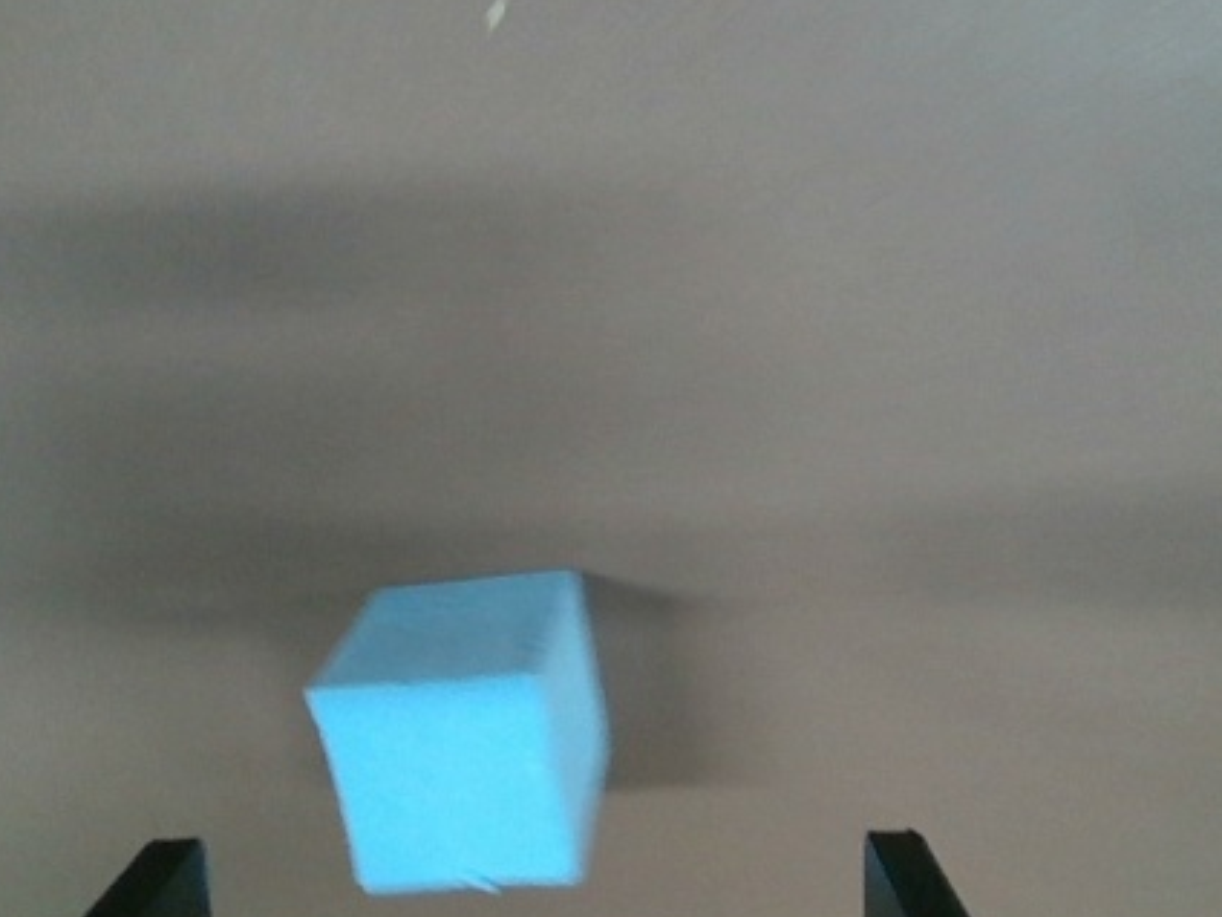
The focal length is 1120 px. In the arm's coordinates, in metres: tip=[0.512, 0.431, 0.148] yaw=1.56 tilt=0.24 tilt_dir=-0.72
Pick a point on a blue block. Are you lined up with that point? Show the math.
Blue block: at (462, 733)
Spot straight below the gripper: (657, 499)
Offset right in the picture: about -0.037 m
Offset up in the picture: about -0.032 m
Picture right, in the arm's axes = (cos(yaw), sin(yaw)) = (cos(1.56), sin(1.56)) = (0.011, 1.000)
Picture up, in the arm's axes = (-sin(yaw), cos(yaw)) = (-1.000, 0.011)
Move = offset right * picture right + offset up * picture up = -0.037 * (0.011, 1.000) + (-0.032) * (-1.000, 0.011) = (0.032, -0.037) m
Goal = tip + move = (0.512, 0.431) + (0.032, -0.037) = (0.544, 0.394) m
Distance to move = sqrt(0.032^2 + (-0.037)^2) = 0.049 m
Lined up (within 0.02 m)? 0.049 >= 0.02, so no
